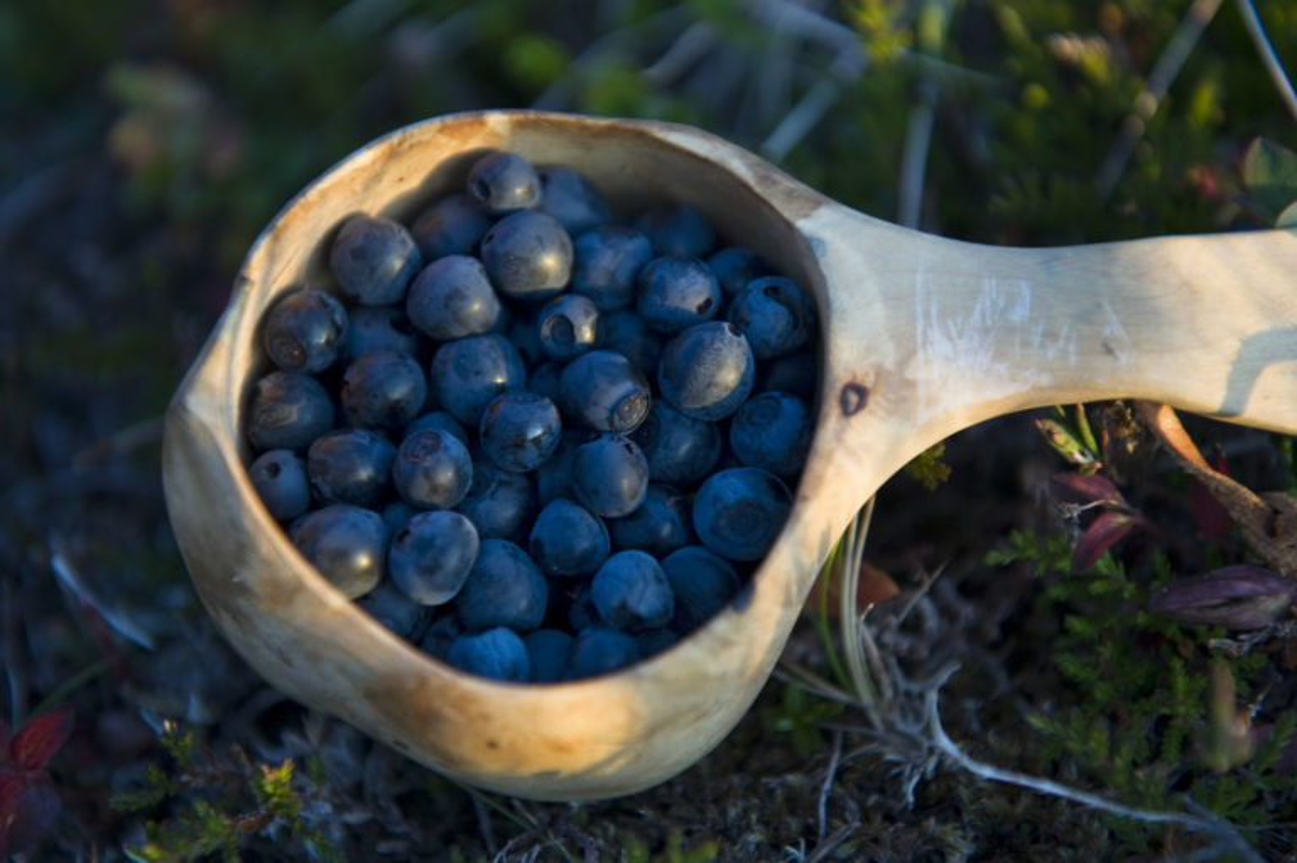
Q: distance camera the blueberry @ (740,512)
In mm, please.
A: 174
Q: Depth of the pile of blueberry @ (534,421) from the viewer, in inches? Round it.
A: 7
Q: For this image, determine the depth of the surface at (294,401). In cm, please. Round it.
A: 18
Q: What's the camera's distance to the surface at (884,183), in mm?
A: 233
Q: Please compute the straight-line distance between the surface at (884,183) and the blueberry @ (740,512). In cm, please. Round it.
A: 8
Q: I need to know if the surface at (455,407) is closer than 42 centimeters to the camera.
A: yep
